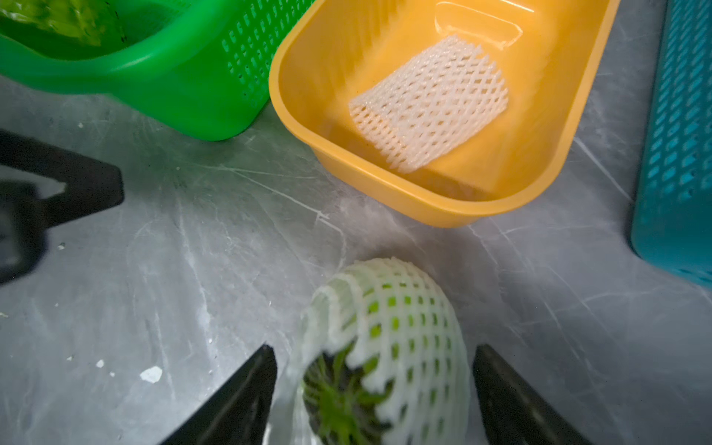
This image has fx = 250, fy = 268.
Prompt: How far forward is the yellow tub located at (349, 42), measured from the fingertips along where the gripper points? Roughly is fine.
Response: 6 inches

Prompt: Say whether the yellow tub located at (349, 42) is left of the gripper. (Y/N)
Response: Y

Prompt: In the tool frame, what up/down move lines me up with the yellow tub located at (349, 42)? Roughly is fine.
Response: up by 4 inches

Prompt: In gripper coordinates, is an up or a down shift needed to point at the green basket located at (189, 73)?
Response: up

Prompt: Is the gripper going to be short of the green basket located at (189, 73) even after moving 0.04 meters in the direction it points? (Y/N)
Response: Y

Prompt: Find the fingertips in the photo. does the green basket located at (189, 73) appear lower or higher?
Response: higher

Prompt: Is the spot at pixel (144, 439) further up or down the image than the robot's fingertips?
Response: down

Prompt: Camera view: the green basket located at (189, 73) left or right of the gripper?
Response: left

